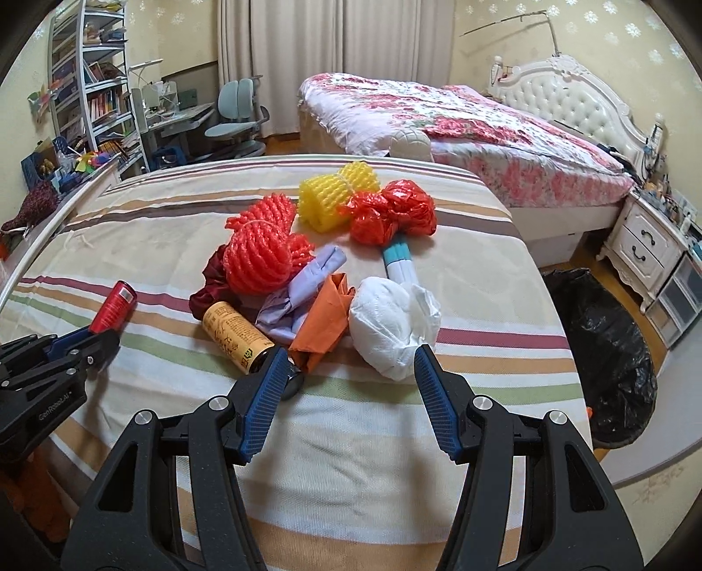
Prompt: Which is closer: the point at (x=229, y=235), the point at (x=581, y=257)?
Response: point at (x=229, y=235)

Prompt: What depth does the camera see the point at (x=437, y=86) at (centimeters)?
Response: 240.3

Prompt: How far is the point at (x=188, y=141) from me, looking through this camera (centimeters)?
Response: 207.5

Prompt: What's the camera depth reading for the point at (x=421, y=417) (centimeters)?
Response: 12.5

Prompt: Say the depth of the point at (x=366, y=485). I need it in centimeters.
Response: 10.1

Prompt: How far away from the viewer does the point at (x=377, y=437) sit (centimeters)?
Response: 11.8

